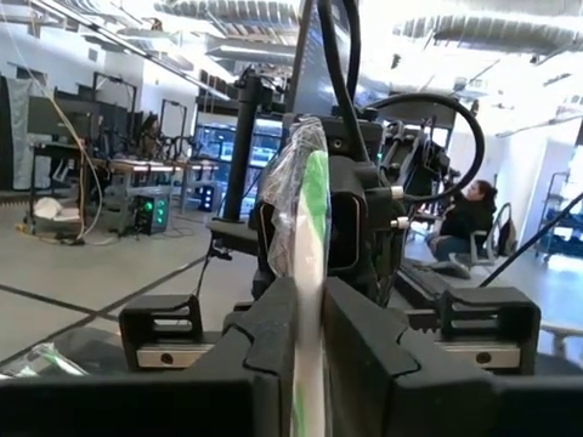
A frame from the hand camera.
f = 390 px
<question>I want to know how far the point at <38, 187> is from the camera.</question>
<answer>15.8 feet</answer>
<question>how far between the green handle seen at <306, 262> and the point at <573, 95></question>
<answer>20.6 feet</answer>
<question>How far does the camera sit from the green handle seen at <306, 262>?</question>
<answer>0.3 feet</answer>
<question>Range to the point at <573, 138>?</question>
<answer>17.1 feet</answer>
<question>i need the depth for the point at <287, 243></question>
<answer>0.4 feet</answer>
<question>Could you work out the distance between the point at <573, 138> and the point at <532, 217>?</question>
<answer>3.7 feet</answer>
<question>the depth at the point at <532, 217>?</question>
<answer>17.3 feet</answer>
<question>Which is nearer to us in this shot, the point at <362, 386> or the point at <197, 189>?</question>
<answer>The point at <362, 386></answer>
